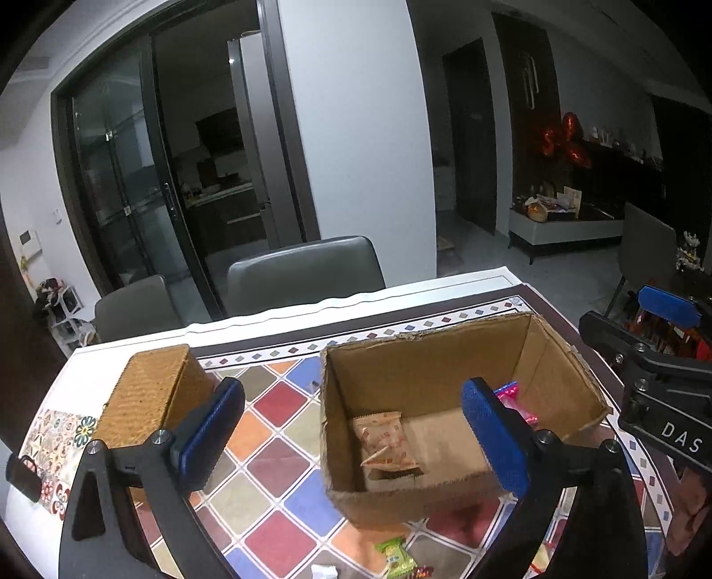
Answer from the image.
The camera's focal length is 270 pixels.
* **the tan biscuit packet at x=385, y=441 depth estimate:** 10.5 in
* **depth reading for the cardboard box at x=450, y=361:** 10.8 in
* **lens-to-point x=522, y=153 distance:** 69.4 in
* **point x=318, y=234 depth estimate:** 50.8 in
